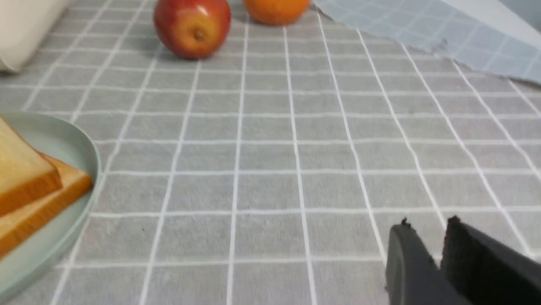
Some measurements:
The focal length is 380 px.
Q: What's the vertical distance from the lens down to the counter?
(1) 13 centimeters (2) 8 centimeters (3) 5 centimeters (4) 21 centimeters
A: (4) 21 centimeters
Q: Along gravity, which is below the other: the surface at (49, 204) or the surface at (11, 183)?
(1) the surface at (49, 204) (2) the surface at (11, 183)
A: (1) the surface at (49, 204)
